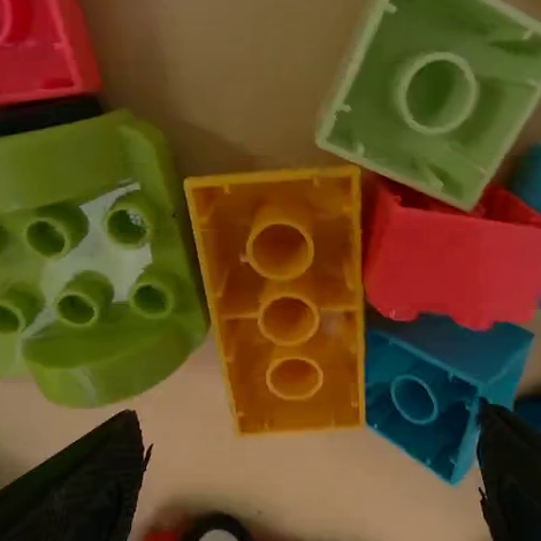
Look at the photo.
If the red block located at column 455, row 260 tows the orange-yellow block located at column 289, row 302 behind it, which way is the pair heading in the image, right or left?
right
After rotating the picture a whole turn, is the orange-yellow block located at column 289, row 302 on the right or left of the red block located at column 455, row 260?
left
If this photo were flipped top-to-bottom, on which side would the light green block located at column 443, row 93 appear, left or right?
right
